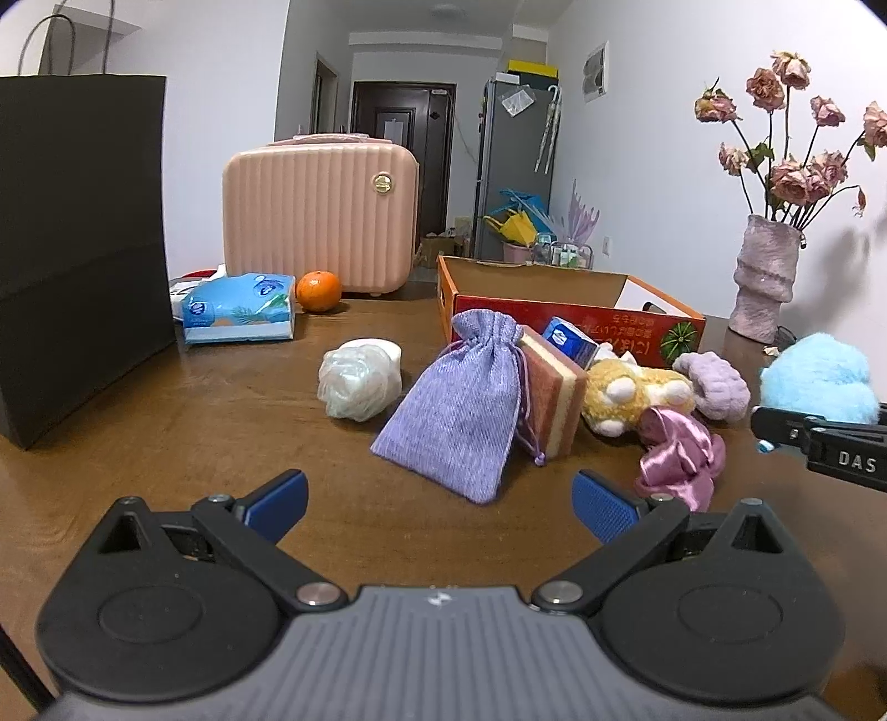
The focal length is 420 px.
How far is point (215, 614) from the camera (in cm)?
4.8
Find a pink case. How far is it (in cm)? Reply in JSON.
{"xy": [319, 214], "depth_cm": 55.9}
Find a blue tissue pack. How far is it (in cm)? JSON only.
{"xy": [239, 311], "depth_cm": 42.2}
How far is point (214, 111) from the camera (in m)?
2.14
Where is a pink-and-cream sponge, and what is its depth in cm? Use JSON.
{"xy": [555, 400], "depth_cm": 27.3}
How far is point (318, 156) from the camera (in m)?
0.52
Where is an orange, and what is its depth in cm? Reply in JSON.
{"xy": [317, 290], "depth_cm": 53.4}
